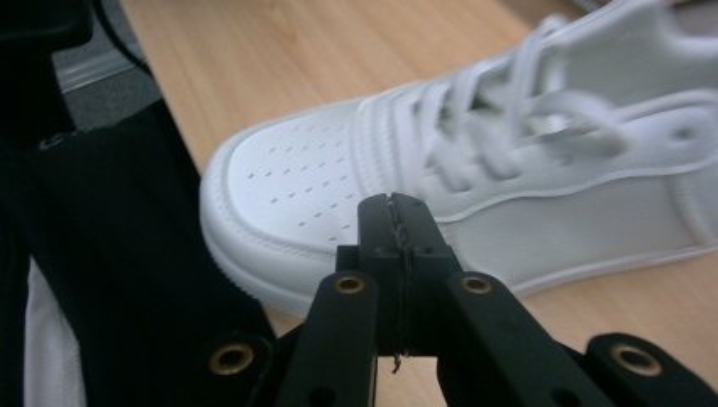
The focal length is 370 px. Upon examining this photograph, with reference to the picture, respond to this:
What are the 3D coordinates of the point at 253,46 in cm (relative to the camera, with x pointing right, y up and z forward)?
(-7.6, 11.4, 26.7)

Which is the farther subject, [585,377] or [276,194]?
[276,194]

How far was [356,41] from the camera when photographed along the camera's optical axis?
10.57 inches

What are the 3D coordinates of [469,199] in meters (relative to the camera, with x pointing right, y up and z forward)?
(0.039, 0.001, 0.130)

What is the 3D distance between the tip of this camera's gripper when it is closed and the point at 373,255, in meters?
0.033

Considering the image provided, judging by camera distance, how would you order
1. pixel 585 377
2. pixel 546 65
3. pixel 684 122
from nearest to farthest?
pixel 585 377 → pixel 684 122 → pixel 546 65

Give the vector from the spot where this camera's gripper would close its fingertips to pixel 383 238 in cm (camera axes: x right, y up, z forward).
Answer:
(-0.3, -0.2, -2.6)

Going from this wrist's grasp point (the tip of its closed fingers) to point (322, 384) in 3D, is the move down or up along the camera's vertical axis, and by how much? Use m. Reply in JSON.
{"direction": "down", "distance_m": 0.018}

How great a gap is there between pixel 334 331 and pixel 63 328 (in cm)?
23.4

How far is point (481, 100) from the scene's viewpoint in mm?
137

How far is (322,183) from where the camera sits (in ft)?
0.457

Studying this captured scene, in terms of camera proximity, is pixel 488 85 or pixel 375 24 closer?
pixel 488 85

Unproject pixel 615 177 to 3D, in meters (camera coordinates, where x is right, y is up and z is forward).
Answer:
(0.083, 0.008, 0.118)

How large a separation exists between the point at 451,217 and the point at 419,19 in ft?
0.678

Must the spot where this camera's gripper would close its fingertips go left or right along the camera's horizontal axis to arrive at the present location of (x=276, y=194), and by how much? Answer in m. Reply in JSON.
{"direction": "left", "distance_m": 0.042}

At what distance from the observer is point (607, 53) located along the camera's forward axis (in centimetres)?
13.7

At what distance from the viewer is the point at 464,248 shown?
5.33 inches

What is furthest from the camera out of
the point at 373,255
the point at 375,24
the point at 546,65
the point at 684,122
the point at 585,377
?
the point at 375,24

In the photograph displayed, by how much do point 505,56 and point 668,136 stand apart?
57 millimetres

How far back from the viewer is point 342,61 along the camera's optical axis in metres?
0.259

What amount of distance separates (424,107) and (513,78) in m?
0.033

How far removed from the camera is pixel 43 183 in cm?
26.5

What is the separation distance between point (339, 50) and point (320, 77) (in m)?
0.029

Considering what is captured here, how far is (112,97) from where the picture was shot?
3.508ft

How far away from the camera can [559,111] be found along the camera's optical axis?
0.114 meters

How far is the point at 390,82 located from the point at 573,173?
0.157m
